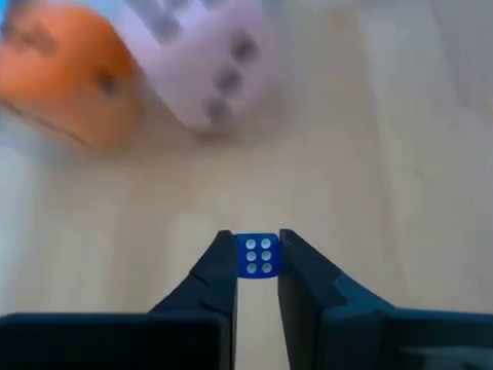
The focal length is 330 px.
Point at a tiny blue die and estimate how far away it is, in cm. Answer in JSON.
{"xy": [259, 255], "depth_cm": 9.7}
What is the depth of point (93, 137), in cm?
24.8
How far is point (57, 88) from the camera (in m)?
0.21
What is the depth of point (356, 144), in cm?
20.5
